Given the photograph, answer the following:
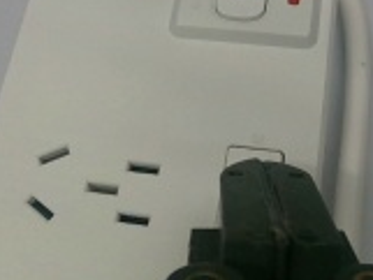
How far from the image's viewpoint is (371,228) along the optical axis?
13.2 centimetres

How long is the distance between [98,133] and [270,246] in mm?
65

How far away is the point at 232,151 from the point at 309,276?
0.05m

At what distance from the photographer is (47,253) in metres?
0.12

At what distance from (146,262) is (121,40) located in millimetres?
60

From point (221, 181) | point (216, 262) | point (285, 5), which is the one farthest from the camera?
point (285, 5)

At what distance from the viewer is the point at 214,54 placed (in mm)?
131

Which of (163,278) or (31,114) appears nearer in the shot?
(163,278)

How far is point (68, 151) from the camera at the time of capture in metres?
0.13

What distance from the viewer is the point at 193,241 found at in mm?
87

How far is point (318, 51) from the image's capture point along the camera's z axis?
0.13 metres

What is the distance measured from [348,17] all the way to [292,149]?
0.05 metres

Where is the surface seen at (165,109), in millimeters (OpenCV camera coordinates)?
(-5, -7, 127)

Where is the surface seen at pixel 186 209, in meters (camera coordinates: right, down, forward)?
(0.000, 0.016, 0.117)

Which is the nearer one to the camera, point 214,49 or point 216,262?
point 216,262

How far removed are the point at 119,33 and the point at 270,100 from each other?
45 mm

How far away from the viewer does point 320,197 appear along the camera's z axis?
8.6 cm

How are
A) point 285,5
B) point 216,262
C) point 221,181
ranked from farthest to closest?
point 285,5, point 221,181, point 216,262

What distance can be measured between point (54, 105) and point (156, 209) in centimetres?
4.0

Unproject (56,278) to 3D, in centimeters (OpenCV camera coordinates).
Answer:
(-2.9, 3.2, 11.5)

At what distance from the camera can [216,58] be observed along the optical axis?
13.0cm

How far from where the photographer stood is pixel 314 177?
0.11 metres

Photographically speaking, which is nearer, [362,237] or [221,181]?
[221,181]
